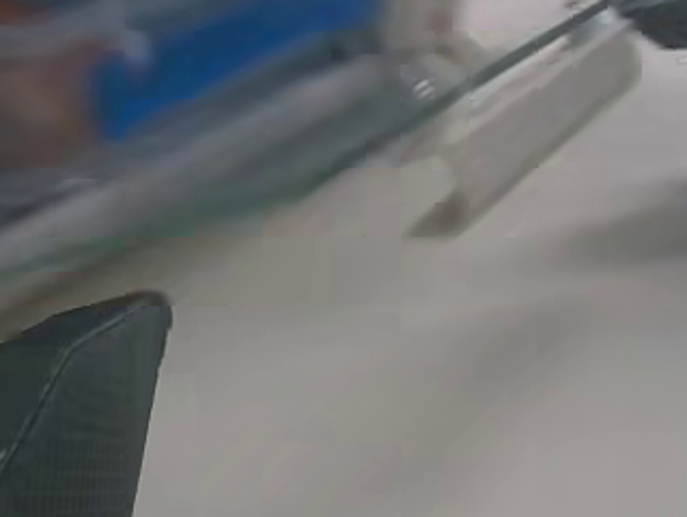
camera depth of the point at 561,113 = 0.330m
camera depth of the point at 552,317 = 0.286m
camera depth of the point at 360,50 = 0.385m
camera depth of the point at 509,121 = 0.314m
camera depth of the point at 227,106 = 0.321m
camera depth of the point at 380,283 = 0.294m
